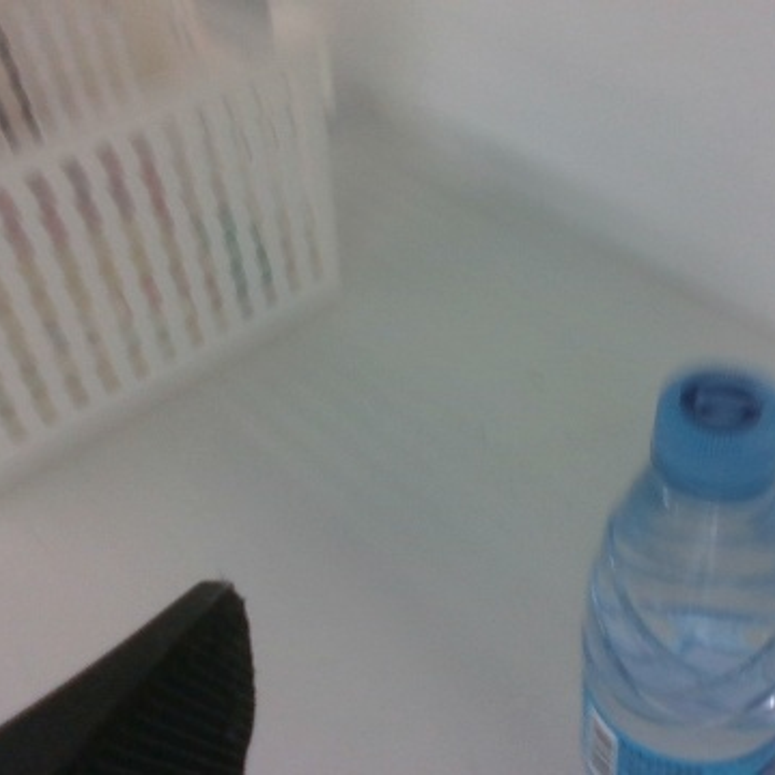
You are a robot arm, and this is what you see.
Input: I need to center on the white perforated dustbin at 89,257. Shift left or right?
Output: left
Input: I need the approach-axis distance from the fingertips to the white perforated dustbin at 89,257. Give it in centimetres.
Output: 31.1
